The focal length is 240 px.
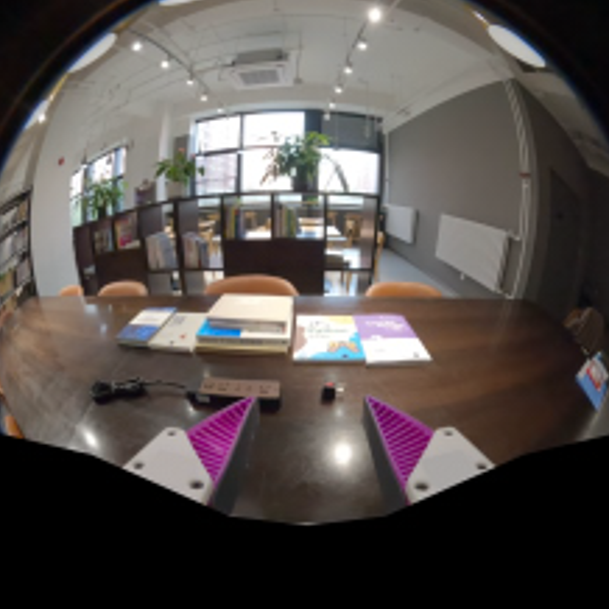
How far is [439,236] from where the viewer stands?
129.91 inches

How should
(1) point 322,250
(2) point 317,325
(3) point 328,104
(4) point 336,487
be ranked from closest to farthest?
(4) point 336,487 → (2) point 317,325 → (1) point 322,250 → (3) point 328,104

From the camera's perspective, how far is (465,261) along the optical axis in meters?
2.71

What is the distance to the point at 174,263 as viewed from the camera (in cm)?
195.1

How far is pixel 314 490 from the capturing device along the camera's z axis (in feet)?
1.03

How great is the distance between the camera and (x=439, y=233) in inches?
129.90

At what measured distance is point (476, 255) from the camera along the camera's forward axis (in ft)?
8.08

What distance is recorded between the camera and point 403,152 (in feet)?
14.13

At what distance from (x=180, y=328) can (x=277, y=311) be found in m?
0.34

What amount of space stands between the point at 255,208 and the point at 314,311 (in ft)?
17.02

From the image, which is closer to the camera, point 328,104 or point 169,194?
point 169,194

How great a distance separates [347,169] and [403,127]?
74.14 inches

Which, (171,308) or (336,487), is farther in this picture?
(171,308)

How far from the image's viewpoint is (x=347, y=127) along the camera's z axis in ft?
16.41

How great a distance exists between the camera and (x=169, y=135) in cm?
465.6

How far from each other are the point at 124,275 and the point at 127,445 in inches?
84.30

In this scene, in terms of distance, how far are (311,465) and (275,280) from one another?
0.85m

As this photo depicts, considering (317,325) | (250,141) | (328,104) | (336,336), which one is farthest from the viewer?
(250,141)

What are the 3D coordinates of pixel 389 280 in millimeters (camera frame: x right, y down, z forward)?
(1380, -386, 3794)

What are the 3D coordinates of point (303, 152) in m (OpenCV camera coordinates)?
(-0.014, -1.122, 1.553)

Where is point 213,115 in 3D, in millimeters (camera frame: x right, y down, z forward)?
(-2486, -5103, 4744)

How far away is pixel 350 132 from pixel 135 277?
5.94 m

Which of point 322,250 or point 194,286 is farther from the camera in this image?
point 194,286
